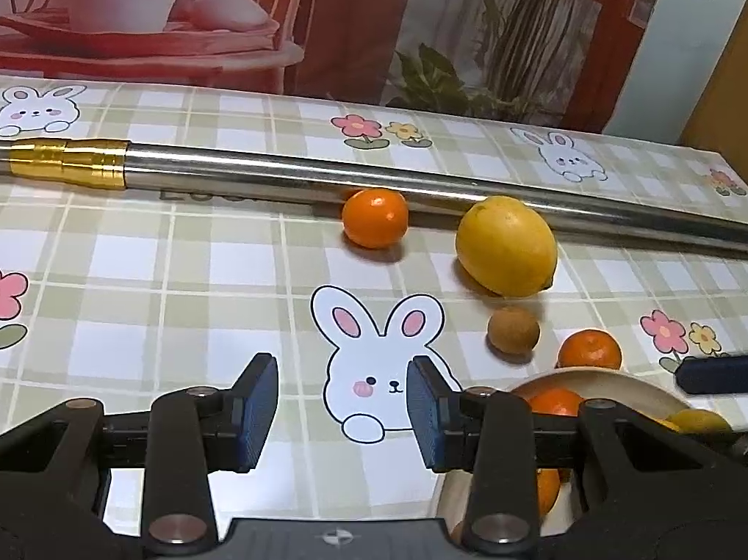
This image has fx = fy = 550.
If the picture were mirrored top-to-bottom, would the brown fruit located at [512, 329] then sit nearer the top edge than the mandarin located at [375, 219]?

Yes

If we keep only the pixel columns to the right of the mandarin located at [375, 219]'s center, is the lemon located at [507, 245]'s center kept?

Yes

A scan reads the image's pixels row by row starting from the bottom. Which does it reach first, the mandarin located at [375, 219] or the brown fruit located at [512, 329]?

The brown fruit

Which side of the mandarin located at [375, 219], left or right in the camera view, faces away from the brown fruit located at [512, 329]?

Left

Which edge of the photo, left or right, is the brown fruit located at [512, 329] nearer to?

Right

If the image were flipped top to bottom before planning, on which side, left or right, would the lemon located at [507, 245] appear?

Right

